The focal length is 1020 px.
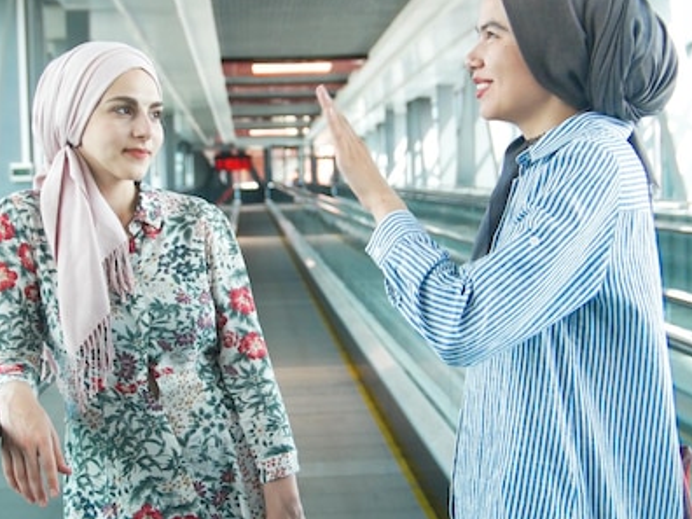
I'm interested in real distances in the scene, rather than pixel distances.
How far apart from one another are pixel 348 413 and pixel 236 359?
5006 millimetres

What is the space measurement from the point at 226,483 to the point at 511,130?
26.2 meters

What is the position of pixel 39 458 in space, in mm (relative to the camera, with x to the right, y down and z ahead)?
(-563, 366, 1855)

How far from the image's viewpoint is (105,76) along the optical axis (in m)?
2.09

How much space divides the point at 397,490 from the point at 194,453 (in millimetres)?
3401

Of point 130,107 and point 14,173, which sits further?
point 14,173

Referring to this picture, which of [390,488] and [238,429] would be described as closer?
[238,429]

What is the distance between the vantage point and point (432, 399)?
6.25 metres

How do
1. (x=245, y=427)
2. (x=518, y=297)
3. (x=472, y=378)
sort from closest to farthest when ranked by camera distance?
(x=518, y=297) → (x=472, y=378) → (x=245, y=427)

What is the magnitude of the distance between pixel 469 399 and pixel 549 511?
268 mm

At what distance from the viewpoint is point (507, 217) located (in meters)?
1.66

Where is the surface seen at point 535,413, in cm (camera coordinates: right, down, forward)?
(29, 24, 159)

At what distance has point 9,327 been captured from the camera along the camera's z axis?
1959 millimetres

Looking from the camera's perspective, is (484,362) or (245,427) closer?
(484,362)

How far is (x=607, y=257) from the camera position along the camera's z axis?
4.92ft

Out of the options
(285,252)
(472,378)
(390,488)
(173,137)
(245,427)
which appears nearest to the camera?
(472,378)

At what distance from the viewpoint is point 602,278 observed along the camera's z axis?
1503 mm

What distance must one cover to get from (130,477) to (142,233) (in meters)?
0.50

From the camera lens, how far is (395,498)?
519cm

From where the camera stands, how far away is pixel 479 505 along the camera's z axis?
1.70 metres

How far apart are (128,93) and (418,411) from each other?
4137 millimetres

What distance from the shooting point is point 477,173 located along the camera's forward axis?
29.6m

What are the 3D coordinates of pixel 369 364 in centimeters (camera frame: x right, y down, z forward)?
(18, 80, 775)
